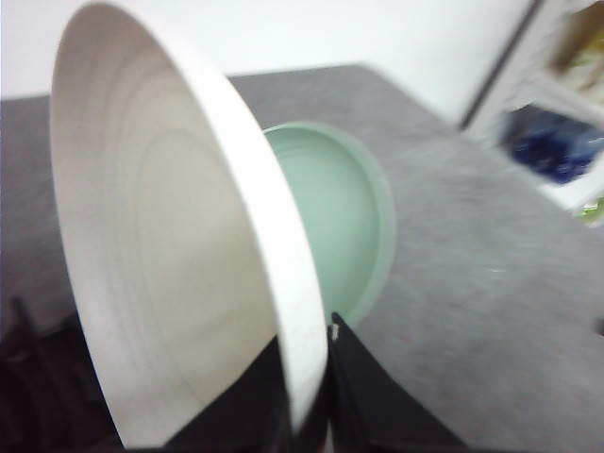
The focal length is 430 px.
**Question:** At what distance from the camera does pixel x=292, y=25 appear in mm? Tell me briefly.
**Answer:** The depth is 755 millimetres.

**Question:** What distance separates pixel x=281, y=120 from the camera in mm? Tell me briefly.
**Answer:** Depth: 692 millimetres.

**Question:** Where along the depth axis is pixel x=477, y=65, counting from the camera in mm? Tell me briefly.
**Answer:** 1214 millimetres or so.

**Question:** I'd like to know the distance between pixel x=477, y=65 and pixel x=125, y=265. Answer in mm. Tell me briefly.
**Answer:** ~1231 millimetres

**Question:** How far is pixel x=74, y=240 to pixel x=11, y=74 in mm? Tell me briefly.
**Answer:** I get 443 millimetres.

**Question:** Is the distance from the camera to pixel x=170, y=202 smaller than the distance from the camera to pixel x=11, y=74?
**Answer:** yes

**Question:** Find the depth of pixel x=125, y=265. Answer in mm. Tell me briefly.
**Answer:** About 222 millimetres.

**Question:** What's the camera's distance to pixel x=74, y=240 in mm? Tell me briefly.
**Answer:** It's 227 millimetres away.

